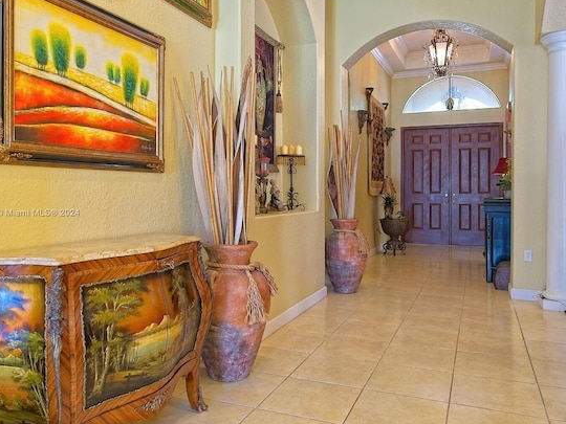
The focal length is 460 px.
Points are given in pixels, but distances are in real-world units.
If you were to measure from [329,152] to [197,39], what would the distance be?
2.50m

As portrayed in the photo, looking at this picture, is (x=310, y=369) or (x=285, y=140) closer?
(x=310, y=369)

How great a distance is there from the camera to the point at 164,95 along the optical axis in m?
2.47

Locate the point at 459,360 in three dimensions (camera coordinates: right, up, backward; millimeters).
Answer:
(1098, -925, -2857)

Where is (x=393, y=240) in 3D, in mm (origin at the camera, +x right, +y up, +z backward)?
(1896, -485, -7886)

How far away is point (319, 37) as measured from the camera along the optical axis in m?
4.44

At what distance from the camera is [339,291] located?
15.8ft

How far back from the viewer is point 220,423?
6.77 ft

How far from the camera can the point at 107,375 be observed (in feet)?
5.08

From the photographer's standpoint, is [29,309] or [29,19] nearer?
[29,309]

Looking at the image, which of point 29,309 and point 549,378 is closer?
point 29,309

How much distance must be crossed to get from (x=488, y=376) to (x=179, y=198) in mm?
2033

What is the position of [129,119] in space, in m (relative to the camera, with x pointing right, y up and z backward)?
(-0.75, 0.45, -2.25)

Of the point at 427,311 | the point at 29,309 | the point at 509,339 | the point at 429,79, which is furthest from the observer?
the point at 429,79

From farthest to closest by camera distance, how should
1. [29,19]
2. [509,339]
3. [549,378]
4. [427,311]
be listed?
[427,311] > [509,339] > [549,378] > [29,19]

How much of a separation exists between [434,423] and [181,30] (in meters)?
2.44

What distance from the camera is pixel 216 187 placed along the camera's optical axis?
8.16 feet

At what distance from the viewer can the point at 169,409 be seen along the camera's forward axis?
220 centimetres

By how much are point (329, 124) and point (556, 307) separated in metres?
2.85

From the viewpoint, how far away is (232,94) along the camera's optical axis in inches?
112

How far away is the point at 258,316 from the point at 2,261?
1310 mm

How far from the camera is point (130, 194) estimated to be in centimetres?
229

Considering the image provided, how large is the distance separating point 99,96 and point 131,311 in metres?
1.02
